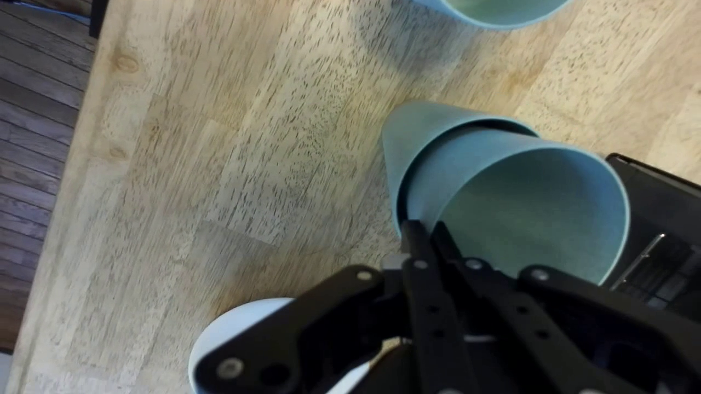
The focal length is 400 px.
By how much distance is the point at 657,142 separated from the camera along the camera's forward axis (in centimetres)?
35.5

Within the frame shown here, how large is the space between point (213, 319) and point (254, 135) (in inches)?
7.20

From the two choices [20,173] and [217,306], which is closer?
[217,306]

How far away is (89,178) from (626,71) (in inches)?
17.05

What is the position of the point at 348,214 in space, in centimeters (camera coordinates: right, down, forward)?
(-0.5, 1.3, 34.8)

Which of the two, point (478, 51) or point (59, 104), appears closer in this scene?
point (478, 51)

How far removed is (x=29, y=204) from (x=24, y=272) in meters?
0.259

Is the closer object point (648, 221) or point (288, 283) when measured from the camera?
point (648, 221)

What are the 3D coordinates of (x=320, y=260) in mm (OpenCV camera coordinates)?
(-30, 55, 364)

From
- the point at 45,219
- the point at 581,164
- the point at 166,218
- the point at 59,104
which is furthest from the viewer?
the point at 45,219

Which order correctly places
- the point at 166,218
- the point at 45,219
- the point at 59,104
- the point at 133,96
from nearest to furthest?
the point at 133,96 → the point at 166,218 → the point at 59,104 → the point at 45,219

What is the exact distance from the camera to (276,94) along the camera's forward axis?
0.300 metres

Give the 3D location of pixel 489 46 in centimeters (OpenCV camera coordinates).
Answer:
(10.3, -11.7, 30.4)

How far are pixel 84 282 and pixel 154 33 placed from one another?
0.219 meters

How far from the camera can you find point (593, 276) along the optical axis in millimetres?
174

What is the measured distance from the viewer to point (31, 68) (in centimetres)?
108.4

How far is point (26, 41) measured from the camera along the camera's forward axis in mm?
1057

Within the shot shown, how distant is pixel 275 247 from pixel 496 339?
27.7 cm

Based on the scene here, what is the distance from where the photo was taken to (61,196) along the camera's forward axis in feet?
1.037

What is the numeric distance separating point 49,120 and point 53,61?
0.169 m

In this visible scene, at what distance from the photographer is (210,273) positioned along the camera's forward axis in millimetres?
356

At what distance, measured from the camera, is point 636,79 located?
1.078 ft

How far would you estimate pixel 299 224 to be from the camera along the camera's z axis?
1.136 ft
